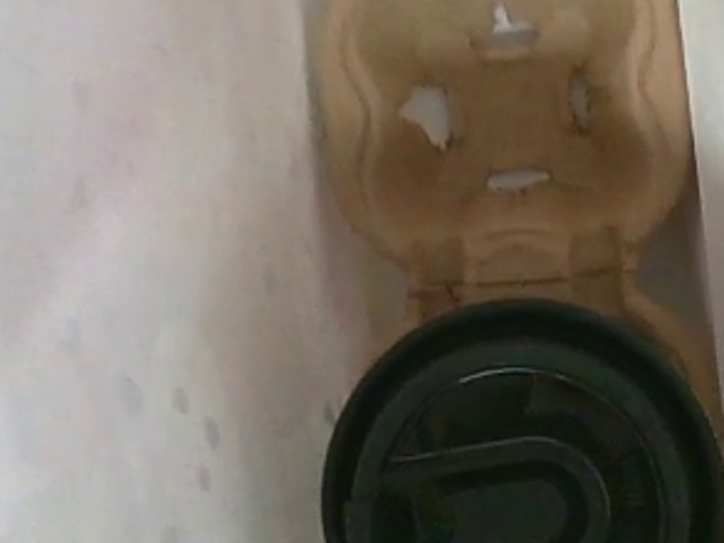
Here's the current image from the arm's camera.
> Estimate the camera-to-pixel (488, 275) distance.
28.1 cm
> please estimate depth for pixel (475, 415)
20.7 cm
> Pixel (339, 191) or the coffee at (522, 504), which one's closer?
the coffee at (522, 504)
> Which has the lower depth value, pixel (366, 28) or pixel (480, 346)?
pixel (480, 346)
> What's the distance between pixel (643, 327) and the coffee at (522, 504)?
8.4 cm
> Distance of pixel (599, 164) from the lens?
27.8 cm
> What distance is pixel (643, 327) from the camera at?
26.5 cm
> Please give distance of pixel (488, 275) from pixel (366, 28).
7.9 cm
